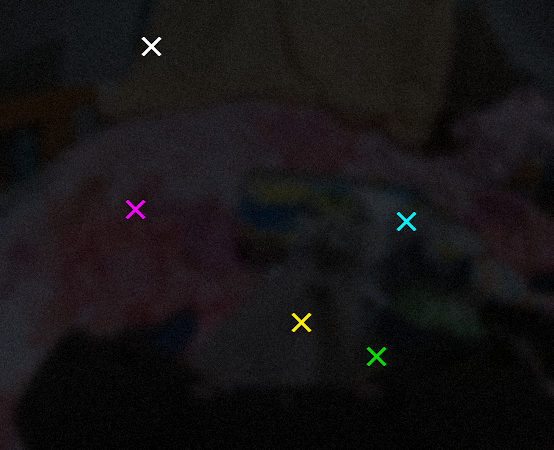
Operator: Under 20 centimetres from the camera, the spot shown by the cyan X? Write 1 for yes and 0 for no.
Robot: 0
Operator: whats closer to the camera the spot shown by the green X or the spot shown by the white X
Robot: The spot shown by the green X.
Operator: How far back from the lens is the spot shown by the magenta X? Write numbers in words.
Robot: Twenty-eight centimetres.
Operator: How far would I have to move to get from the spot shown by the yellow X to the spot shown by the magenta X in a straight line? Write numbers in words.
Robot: Twenty-two centimetres.
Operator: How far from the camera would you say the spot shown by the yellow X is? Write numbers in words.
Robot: Sixteen centimetres.
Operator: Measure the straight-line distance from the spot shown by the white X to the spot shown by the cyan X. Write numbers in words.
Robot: One hundred thirteen centimetres.
